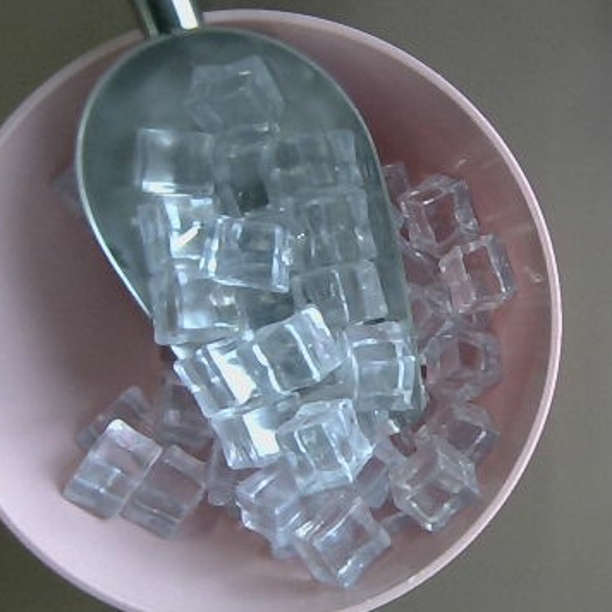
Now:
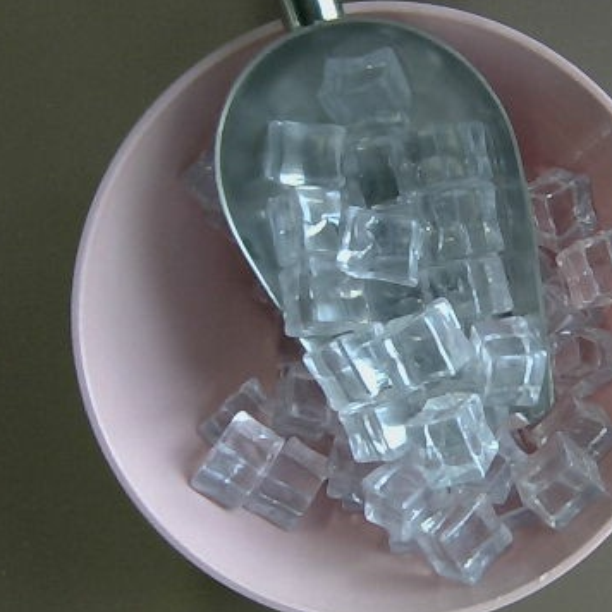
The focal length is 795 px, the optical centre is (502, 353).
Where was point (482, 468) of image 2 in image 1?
[351, 472]
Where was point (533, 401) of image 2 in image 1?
[407, 405]
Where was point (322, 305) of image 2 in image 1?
[192, 312]
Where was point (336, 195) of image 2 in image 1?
[205, 202]
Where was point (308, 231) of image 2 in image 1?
[178, 238]
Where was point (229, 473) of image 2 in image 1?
[105, 483]
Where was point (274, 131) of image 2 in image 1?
[141, 138]
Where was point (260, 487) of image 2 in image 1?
[136, 496]
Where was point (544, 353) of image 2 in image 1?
[412, 358]
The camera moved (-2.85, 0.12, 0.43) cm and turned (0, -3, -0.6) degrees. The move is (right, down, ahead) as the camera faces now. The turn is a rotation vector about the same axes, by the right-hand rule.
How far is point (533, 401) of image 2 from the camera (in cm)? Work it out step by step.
Same point in image 1: (407, 405)
Lens distortion: small
With the camera's turn undone = (407, 405) rotated by (0, 3, 0.6) degrees = (448, 404)
Disparity in x = 448 - 533 = -85 px
Pixels from centre = 448 - 502 = -54 px
Depth = (focal length * move right - pixels from centre * move ahead) / disparity = (795 * (-2.85) - (-54) * 0.43) / (-85) = (-2265.75 - (-23.22)) / (-85) = -2242.53 / (-85) = 26.4 cm
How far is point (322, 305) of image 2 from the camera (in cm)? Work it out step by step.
Same point in image 1: (192, 312)
Lens distortion: small
With the camera's turn undone = (192, 312) rotated by (0, 3, 0.6) degrees = (239, 310)
Disparity in x = 239 - 322 = -83 px
Pixels from centre = 239 - 502 = -263 px
Depth = (focal length * move right - pixels from centre * move ahead) / disparity = (795 * (-2.85) - (-263) * 0.43) / (-83) = (-2265.75 - (-113.09)) / (-83) = -2152.66 / (-83) = 25.9 cm
